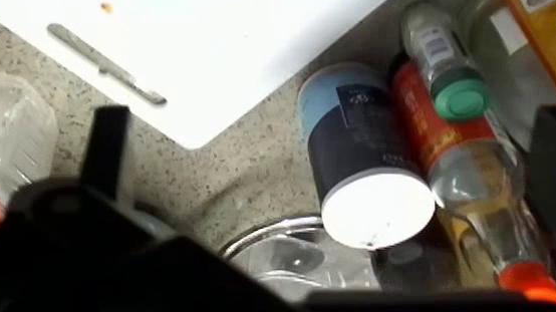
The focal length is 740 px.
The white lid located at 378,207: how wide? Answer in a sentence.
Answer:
The white lid located at 378,207 is approximately 3.4 inches in width.
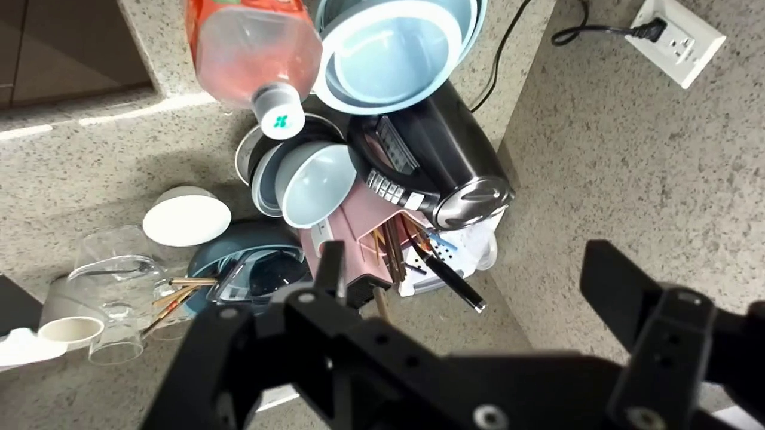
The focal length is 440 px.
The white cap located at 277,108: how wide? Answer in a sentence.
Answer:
The white cap located at 277,108 is approximately 1.2 inches in width.
